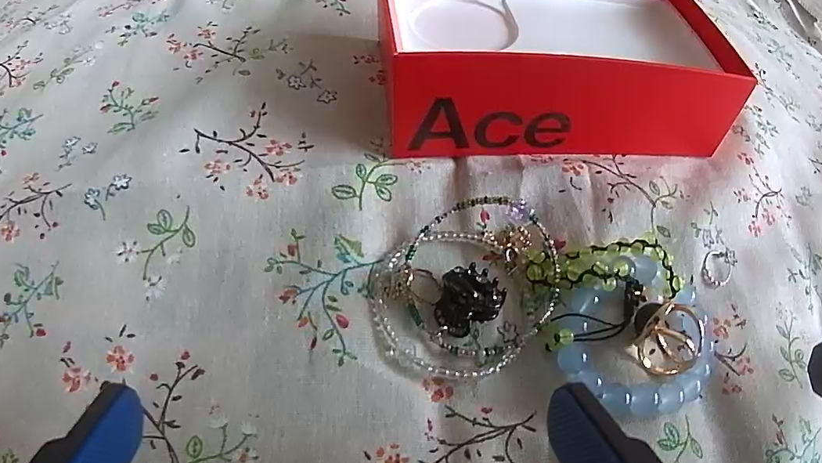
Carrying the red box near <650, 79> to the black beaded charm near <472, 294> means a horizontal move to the left in the frame.
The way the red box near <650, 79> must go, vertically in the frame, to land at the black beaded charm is down.
